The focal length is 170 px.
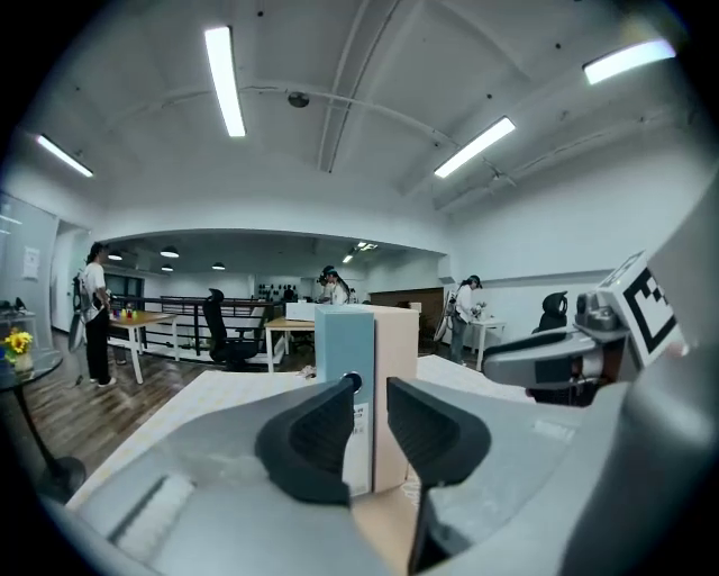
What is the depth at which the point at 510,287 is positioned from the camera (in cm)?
232.5

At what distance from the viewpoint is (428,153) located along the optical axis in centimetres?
213.8

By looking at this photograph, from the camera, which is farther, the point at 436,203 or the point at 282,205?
the point at 436,203

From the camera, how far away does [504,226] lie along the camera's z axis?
2.264 m

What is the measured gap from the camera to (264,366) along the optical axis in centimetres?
216.3

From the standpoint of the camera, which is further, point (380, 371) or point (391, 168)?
point (391, 168)

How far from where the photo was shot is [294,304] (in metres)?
2.311

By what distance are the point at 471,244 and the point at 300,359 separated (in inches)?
150.89

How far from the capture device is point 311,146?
2.152 metres

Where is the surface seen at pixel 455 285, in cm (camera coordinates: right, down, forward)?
(190.9, -18.0, 337.8)

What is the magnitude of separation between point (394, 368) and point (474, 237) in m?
3.565

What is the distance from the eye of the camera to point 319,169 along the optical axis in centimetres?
253.5

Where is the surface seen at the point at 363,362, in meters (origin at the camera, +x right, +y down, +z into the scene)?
(-0.003, 0.077, 0.182)

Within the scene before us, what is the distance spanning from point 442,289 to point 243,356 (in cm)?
395.3

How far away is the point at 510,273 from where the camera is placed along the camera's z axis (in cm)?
225.4

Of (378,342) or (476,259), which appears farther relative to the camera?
(476,259)

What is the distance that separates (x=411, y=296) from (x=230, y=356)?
4.455 meters

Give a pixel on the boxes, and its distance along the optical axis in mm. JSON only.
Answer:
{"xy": [343, 338], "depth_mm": 175}
